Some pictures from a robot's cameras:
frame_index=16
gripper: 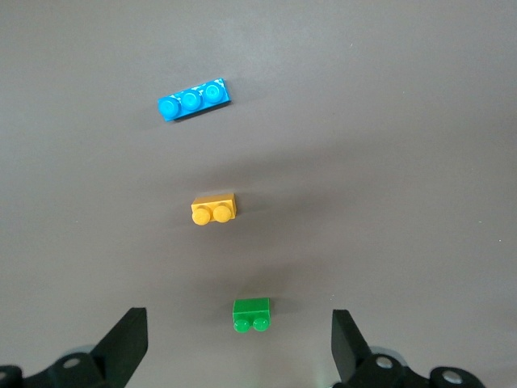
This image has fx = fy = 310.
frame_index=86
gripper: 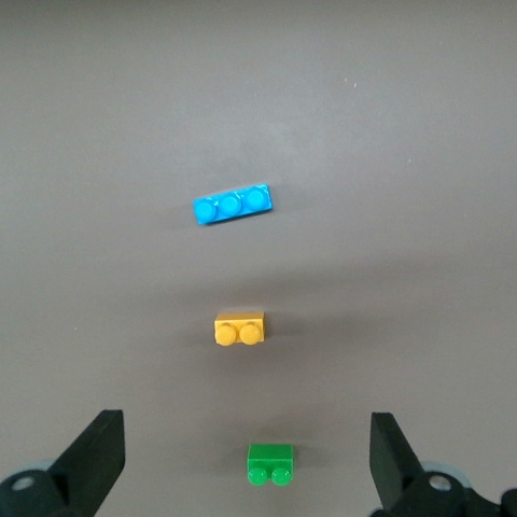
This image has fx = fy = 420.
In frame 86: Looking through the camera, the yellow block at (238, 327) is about five hundred forty-two millimetres away.
